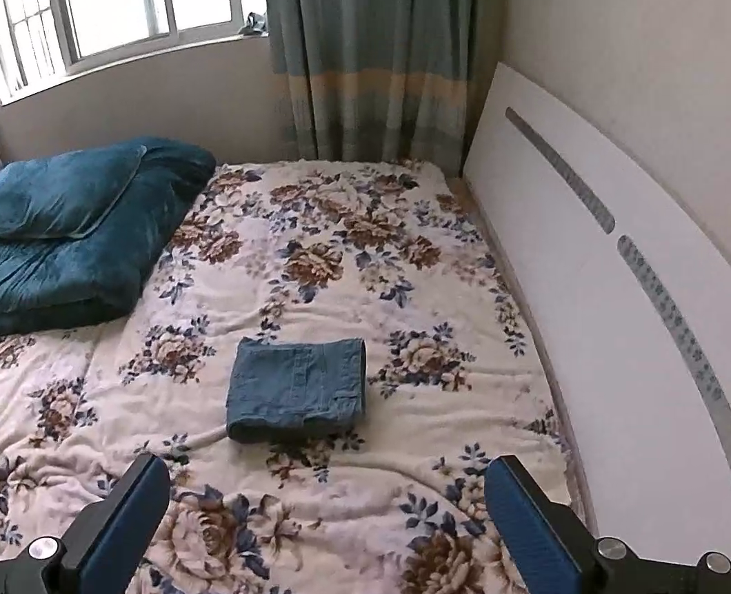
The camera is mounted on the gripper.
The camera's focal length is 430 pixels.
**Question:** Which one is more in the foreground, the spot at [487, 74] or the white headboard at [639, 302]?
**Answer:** the white headboard at [639, 302]

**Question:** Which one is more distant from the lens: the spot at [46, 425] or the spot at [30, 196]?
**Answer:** the spot at [30, 196]

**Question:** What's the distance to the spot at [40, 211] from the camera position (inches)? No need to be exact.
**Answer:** 40 inches

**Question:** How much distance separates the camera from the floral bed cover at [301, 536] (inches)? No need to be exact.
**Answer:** 25 inches

